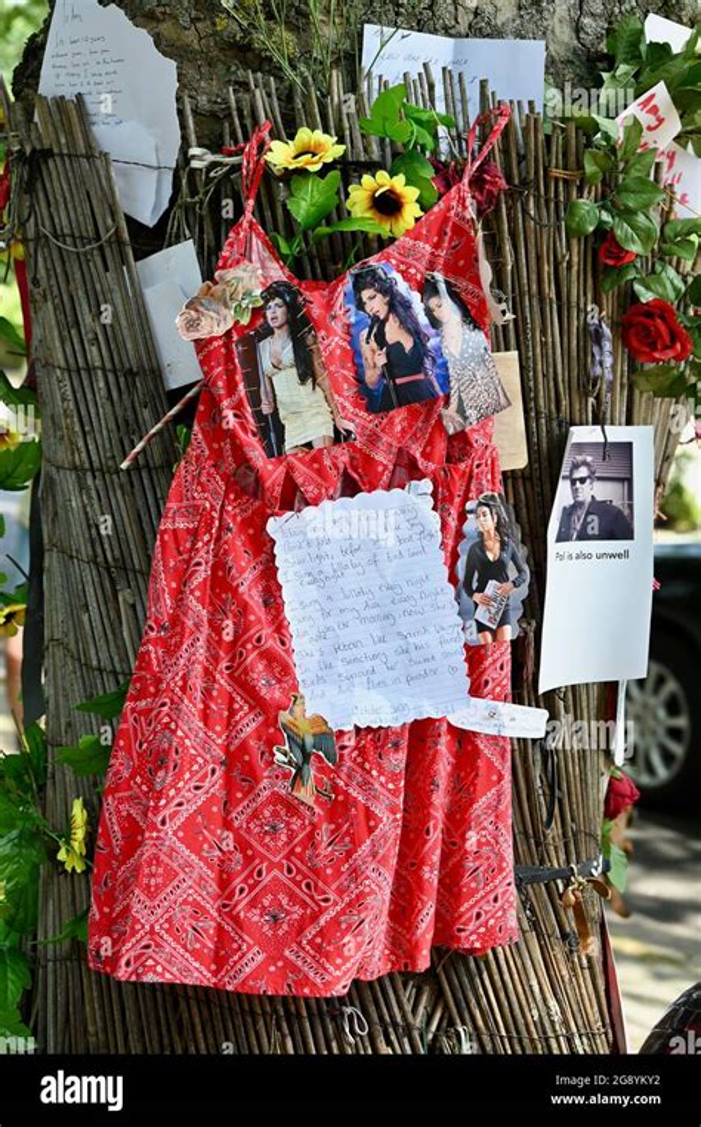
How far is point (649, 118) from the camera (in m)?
2.16
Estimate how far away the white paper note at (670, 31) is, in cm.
224.0
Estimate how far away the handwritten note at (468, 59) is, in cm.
215.2
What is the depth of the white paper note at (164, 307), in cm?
208.2
